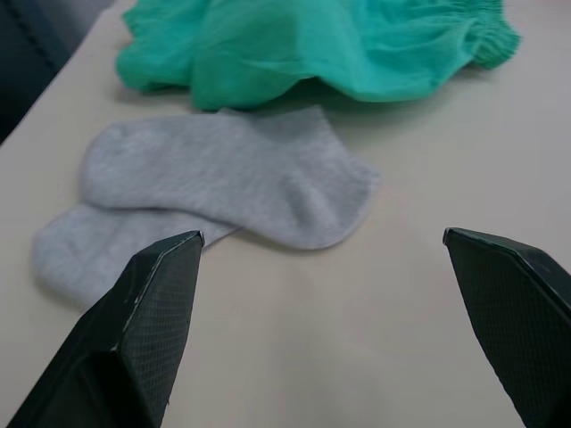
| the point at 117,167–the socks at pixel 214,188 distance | 3 inches |
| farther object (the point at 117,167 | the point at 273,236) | the point at 117,167 |
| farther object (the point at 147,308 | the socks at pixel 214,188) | the socks at pixel 214,188 |
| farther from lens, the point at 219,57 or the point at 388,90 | the point at 219,57 |
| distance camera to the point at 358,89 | 8 inches |
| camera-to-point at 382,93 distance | 8 inches |
